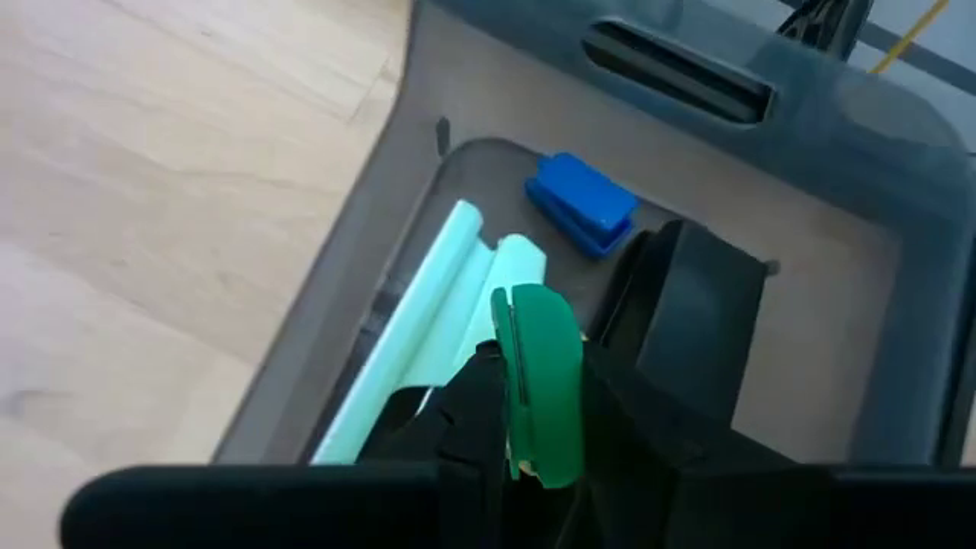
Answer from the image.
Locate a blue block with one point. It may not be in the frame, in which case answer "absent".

581,202

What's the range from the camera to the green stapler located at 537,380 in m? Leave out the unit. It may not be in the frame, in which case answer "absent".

0.093

